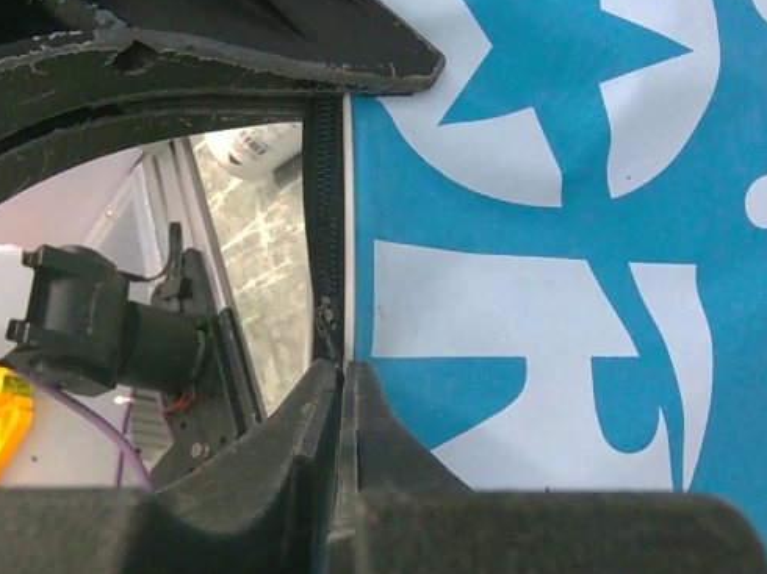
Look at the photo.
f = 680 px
Is the tool tip closer to the bag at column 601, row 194 or the black zipper?
=> the black zipper
